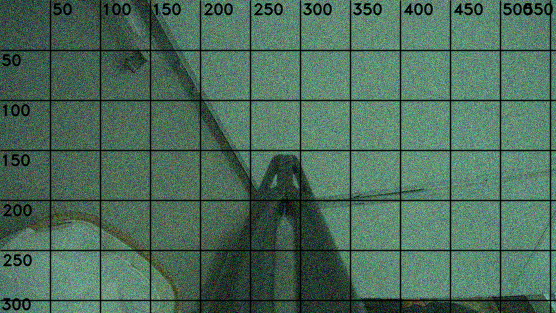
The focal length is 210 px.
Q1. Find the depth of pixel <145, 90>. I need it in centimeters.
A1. 58.2 cm

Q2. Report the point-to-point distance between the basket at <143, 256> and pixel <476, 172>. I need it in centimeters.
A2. 97.7 cm

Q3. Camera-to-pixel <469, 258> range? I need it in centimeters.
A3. 99.6 cm

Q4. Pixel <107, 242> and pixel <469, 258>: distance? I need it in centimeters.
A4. 144.2 cm

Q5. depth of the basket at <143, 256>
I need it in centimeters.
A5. 35.0 cm

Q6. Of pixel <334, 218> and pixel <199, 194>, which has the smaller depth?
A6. Pixel <199, 194>

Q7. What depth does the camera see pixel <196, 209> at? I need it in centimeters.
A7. 67.1 cm

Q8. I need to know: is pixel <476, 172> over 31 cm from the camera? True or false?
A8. True

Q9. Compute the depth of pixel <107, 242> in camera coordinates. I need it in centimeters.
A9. 32.5 cm

